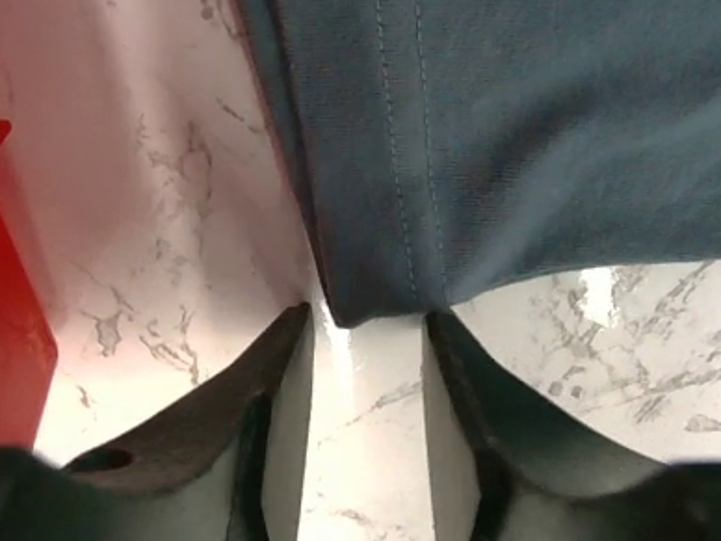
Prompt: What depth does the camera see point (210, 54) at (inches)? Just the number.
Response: 4.5

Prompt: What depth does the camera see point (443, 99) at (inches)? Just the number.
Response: 4.7

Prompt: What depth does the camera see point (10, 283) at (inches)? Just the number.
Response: 5.0

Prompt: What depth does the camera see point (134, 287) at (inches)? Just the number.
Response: 5.7

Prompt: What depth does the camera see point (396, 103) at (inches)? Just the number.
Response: 4.7

